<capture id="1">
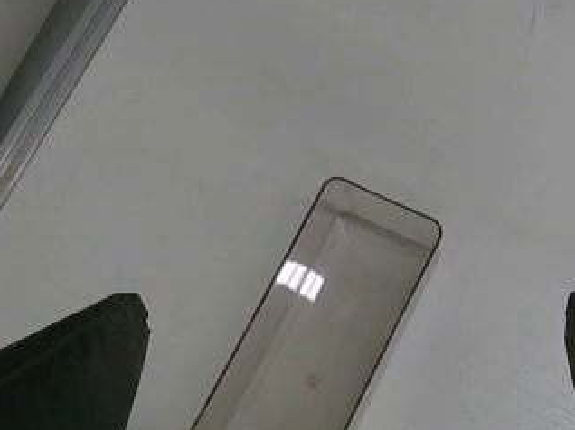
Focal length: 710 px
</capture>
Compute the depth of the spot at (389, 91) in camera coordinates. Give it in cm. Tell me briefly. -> Its depth is about 50.6 centimeters.
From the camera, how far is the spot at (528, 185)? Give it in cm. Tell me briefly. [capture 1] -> It's 46.6 centimeters away.
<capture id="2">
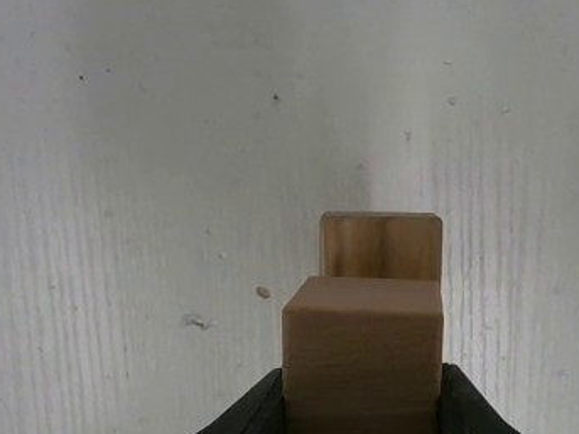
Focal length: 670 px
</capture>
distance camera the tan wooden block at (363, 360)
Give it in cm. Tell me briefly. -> The tan wooden block at (363, 360) sits about 12.7 centimeters away.
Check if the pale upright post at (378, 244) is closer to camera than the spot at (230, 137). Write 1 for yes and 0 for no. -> 1
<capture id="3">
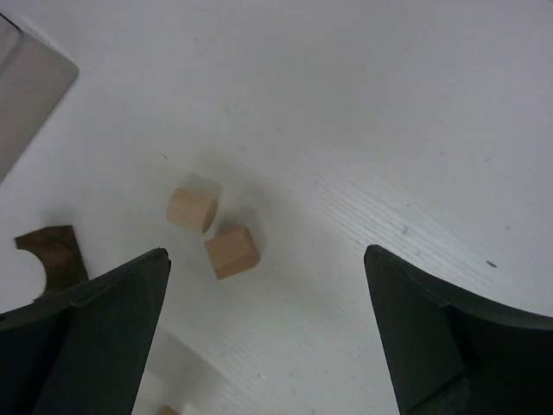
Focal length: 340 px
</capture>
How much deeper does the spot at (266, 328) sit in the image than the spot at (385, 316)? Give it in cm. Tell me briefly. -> Depth difference is 15.9 centimeters.
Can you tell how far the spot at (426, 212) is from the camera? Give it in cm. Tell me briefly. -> Roughly 27.2 centimeters.
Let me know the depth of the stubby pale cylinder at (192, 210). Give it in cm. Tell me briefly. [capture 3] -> The stubby pale cylinder at (192, 210) sits about 25.8 centimeters away.
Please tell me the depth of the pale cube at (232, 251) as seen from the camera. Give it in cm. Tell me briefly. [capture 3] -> Somewhere near 25.3 centimeters.
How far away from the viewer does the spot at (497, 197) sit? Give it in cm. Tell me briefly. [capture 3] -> Roughly 26.8 centimeters.
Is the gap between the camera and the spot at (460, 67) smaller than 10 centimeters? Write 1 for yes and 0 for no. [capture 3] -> 0
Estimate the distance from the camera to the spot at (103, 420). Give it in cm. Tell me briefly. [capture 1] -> About 13.4 centimeters.
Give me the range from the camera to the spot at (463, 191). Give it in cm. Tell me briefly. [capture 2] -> Maybe 24.3 centimeters.
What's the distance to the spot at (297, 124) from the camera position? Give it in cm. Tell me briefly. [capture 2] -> The depth is 24.6 centimeters.
